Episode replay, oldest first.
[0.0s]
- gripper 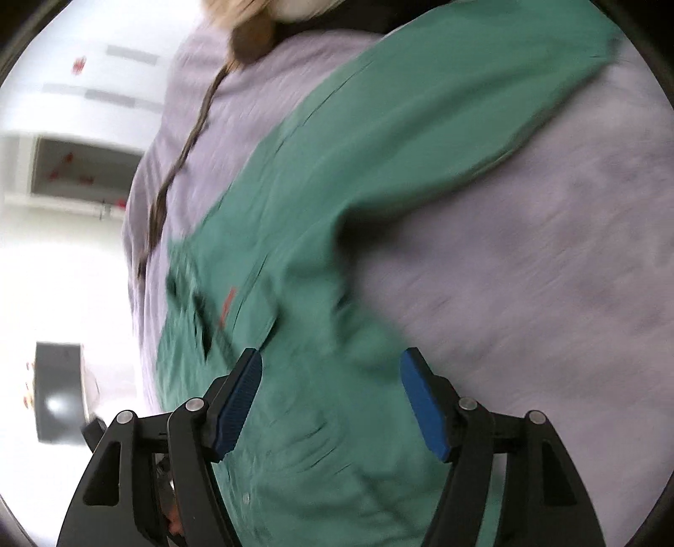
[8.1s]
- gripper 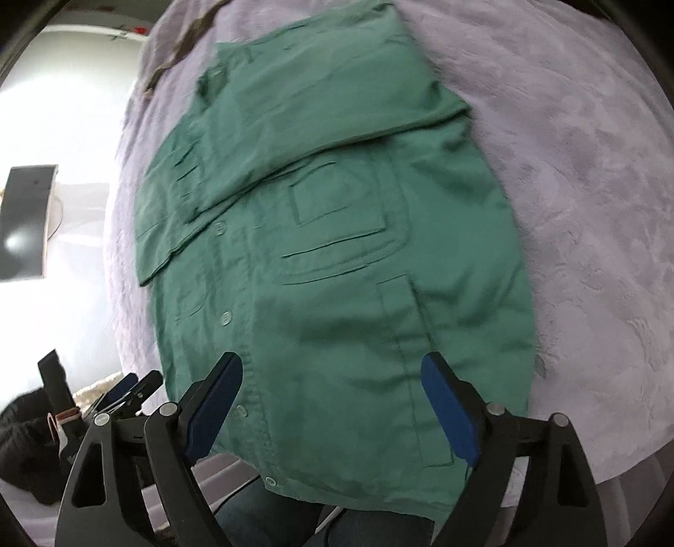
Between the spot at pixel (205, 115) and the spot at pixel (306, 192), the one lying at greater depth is the spot at pixel (205, 115).
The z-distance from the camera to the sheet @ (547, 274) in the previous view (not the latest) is 8.8 cm.
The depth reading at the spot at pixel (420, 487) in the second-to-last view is 10.6 cm.
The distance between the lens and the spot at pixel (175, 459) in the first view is 4.6 cm.
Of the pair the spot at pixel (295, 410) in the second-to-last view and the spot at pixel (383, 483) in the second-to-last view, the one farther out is the spot at pixel (295, 410) in the second-to-last view.
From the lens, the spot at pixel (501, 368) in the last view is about 12.5 cm away.
